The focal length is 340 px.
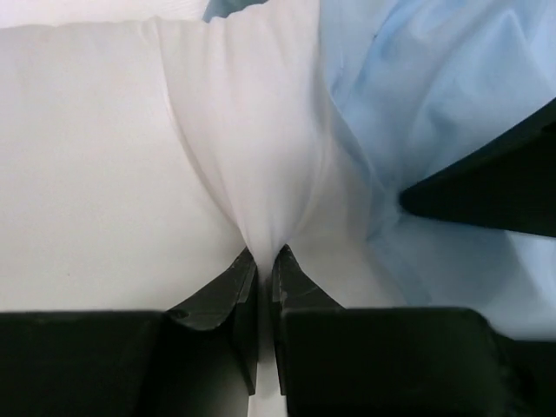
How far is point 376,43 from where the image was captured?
0.541 feet

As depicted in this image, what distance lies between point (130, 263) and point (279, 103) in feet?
0.327

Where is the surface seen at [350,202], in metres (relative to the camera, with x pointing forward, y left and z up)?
(0.161, -0.033, 0.005)

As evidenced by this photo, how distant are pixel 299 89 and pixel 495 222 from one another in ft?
0.349

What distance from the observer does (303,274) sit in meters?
0.104

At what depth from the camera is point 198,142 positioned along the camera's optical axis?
0.518ft

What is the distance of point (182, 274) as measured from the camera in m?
0.153

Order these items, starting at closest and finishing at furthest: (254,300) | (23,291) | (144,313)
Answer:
(144,313)
(254,300)
(23,291)

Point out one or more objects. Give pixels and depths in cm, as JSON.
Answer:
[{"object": "pillowcase", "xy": [451, 95], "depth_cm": 16.0}]

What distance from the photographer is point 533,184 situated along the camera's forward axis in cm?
12.0

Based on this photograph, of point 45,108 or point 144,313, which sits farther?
point 45,108

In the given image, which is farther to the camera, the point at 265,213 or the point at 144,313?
the point at 265,213

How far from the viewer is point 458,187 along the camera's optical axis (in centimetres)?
13.9

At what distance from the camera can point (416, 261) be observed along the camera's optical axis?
0.538 ft

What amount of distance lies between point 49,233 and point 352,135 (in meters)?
0.146

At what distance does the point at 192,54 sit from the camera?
17.0cm

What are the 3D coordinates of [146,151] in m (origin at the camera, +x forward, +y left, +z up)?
(0.159, 0.063, 0.029)

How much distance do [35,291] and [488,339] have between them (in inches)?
6.83
